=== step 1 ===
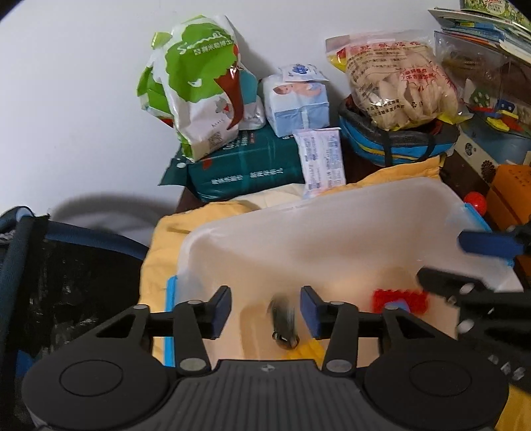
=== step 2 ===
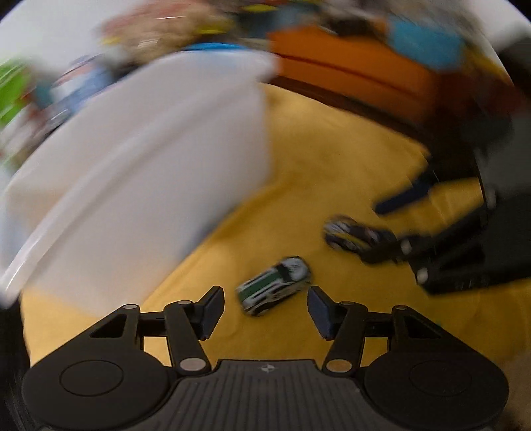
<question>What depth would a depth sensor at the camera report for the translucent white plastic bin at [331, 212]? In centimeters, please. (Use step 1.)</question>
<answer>22.0 cm</answer>
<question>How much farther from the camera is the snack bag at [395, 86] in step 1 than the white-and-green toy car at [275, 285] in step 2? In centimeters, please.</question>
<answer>14.6 cm</answer>
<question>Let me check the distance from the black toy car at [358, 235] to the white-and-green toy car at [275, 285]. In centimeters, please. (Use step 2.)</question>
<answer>7.9 cm</answer>
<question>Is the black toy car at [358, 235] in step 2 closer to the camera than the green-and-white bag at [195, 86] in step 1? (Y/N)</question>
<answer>Y</answer>
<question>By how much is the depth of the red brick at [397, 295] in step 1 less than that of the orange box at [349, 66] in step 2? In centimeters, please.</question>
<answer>7.4 cm</answer>
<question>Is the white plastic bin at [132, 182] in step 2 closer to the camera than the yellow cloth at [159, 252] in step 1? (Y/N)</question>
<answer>Y</answer>
